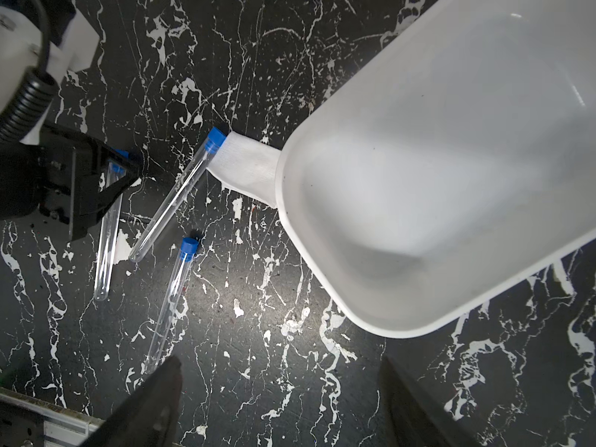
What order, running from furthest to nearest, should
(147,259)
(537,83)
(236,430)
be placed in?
(236,430), (147,259), (537,83)

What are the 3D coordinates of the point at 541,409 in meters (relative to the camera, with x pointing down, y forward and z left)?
(0.168, 0.258, -0.235)

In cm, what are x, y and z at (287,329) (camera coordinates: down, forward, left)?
(10.5, 26.3, 1.3)

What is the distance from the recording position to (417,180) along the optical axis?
22.9 cm

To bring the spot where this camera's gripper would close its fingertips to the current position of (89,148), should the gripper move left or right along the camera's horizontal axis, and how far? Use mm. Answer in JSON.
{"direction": "left", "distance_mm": 132}

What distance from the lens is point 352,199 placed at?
237 millimetres

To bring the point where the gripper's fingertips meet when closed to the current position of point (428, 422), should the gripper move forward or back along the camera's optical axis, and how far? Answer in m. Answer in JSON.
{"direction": "back", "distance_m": 0.030}

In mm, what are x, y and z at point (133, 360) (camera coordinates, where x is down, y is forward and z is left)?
(152, 282, 197)

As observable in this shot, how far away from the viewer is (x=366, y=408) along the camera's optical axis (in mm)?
271

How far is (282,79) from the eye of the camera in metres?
0.229

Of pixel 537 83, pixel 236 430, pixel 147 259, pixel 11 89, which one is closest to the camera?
pixel 11 89

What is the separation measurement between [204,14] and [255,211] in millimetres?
174

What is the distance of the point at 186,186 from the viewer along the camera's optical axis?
24.5 centimetres

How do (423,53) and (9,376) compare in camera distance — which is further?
(9,376)

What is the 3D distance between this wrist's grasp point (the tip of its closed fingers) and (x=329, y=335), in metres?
0.180

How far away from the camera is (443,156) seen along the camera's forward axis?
22.4 cm

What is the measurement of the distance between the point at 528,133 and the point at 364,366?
0.797 feet

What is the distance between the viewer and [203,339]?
0.272 metres

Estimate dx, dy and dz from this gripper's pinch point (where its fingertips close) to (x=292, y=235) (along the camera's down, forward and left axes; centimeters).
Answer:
(-4.3, 8.4, -0.2)

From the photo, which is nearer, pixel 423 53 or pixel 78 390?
pixel 423 53

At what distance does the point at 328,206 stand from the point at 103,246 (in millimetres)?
249

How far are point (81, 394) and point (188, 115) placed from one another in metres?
0.349

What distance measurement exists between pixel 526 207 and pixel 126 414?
0.283 metres

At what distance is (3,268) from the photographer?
0.906ft

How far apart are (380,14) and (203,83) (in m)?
0.164

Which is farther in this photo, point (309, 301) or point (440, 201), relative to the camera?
point (309, 301)

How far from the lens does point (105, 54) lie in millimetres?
234
